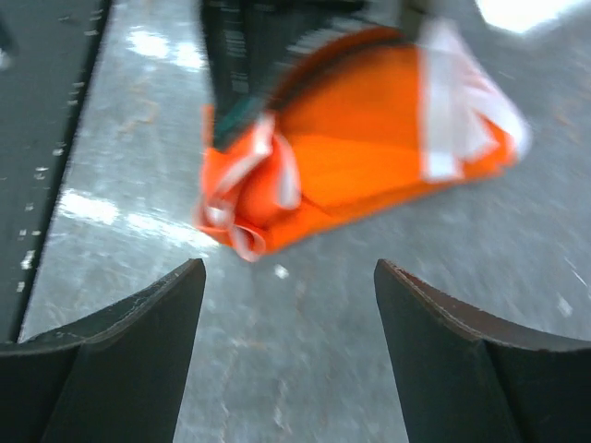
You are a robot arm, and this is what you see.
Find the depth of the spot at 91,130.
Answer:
Approx. 22.6 centimetres
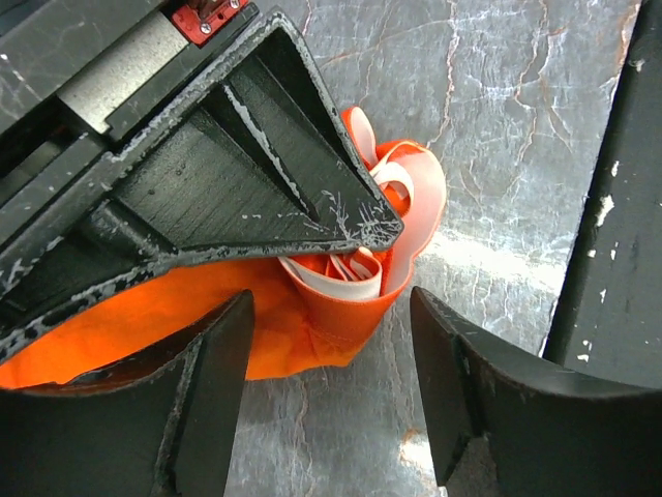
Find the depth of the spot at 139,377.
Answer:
Approx. 7.3 centimetres
